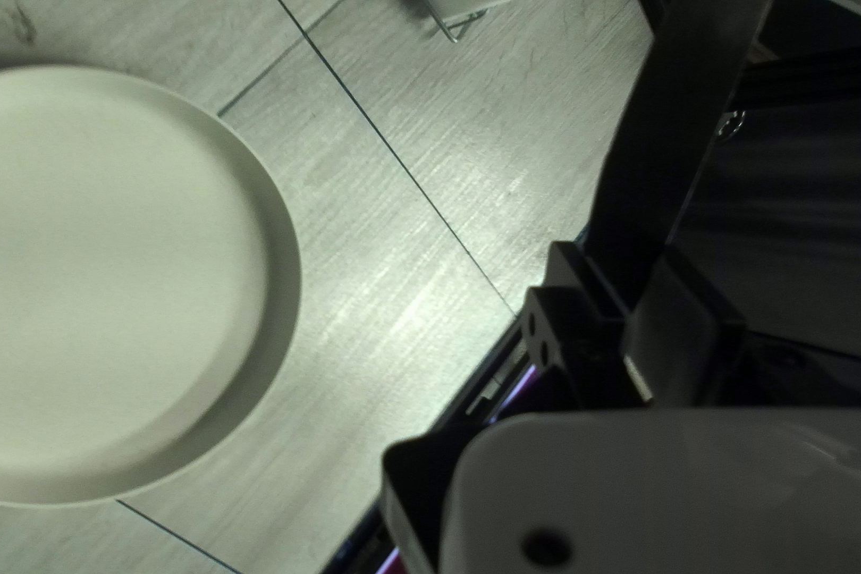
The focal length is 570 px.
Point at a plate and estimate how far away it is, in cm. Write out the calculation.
Pixel: (90, 268)
Endpoints: (88, 68), (88, 501)
Span in the image = 501 - 68 = 433 px
Real span ~ 25.2 cm
Distance = focal length * real span / span in the image = 570 * 25.2 / 433 = 33.2 cm
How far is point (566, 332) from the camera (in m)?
0.125
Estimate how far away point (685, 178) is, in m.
0.131
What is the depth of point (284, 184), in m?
0.403
